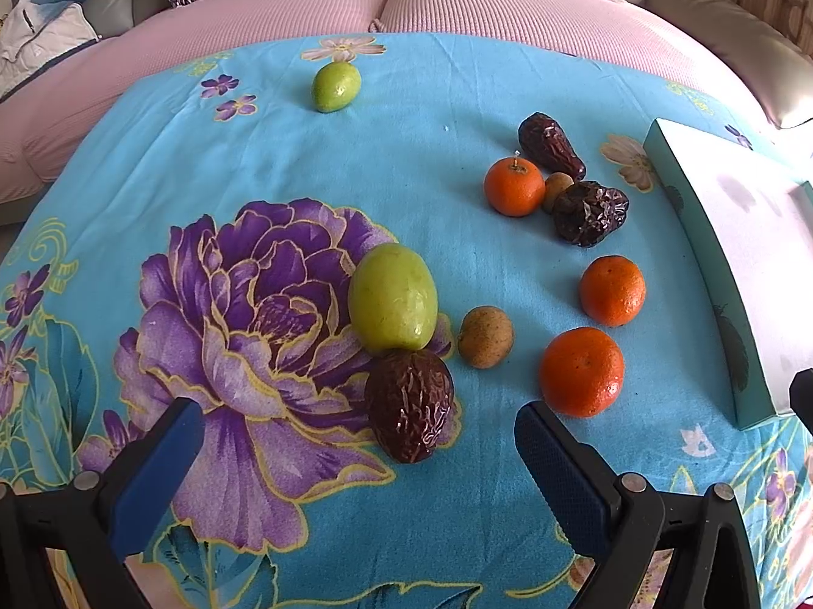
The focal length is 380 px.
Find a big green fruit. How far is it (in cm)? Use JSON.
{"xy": [392, 297], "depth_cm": 15.0}
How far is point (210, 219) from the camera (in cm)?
21.9
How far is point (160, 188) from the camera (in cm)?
24.3
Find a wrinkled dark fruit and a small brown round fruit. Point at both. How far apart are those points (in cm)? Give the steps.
Wrinkled dark fruit: pixel (409, 396), depth: about 13.2 cm
Small brown round fruit: pixel (487, 336), depth: about 14.6 cm
Difference across the image: about 4.0 cm
Depth difference = 14.6 - 13.2 = 1.4 cm
Distance = sqrt(difference across the image^2 + depth difference^2) = sqrt(4.0^2 + 1.4^2) = 4.2 cm
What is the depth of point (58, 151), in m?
0.54
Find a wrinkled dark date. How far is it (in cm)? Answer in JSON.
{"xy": [544, 141], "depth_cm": 20.9}
